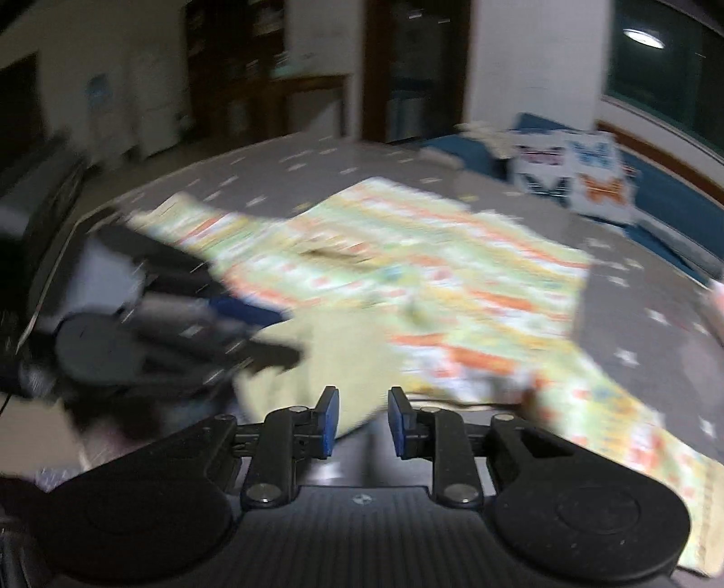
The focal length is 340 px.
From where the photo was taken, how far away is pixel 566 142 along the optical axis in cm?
122.0

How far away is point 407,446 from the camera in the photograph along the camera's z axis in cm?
9.5

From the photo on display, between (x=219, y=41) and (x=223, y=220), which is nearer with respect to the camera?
(x=223, y=220)

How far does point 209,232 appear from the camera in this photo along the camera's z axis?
37.8 centimetres

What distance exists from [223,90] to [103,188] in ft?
6.200

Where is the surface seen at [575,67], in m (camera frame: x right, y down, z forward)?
(1.171, -1.348, 1.187)

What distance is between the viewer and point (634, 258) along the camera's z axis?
1.293 feet

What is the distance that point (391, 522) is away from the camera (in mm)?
48

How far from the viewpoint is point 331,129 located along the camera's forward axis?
2509 millimetres

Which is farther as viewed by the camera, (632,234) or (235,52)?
(235,52)

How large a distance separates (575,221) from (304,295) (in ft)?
1.515

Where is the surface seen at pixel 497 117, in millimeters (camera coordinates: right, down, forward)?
(824, -1188, 1671)

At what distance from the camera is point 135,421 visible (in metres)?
0.192

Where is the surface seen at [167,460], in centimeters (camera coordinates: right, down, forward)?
(-4.3, 3.2, 6.0)

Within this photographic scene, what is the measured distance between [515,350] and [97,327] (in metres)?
0.275

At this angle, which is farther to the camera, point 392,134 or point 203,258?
point 392,134

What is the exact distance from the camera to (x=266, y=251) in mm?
336

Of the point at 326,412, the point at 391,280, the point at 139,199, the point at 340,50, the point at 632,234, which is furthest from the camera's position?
the point at 340,50

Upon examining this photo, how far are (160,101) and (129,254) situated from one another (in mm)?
4498

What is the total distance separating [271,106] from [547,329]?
2.178 meters

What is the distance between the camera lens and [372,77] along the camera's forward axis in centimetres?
207.8

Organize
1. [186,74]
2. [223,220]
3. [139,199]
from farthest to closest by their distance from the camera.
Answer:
[186,74], [139,199], [223,220]

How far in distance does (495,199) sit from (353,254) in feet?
0.961
